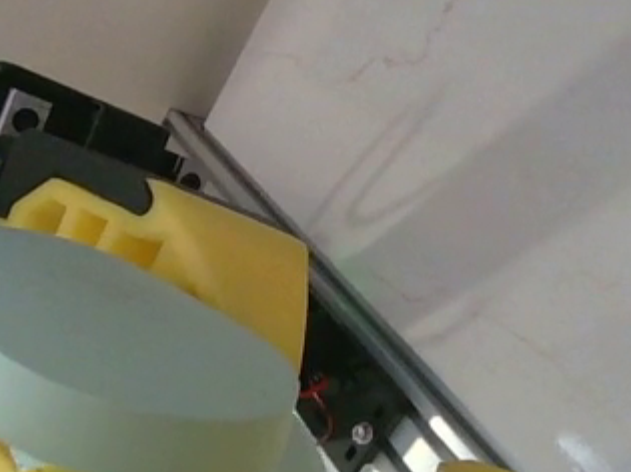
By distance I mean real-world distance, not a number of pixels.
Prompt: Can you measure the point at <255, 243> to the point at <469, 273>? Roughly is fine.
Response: The actual distance between the point at <255, 243> and the point at <469, 273> is close to 367 millimeters.

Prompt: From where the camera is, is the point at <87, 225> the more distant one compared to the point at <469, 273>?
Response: no

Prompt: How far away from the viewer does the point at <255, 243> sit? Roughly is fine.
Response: The distance between the lens and the point at <255, 243> is 133 millimeters.

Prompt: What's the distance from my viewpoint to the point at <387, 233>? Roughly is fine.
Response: The estimated depth of the point at <387, 233> from the camera is 540 millimeters.

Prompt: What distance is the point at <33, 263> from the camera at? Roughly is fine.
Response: The z-distance from the camera to the point at <33, 263> is 96 millimeters.

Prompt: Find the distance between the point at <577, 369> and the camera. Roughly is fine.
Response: From where the picture was taken, the point at <577, 369> is about 425 millimeters away.

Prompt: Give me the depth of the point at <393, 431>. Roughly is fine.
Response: From where the picture was taken, the point at <393, 431> is about 506 millimeters away.

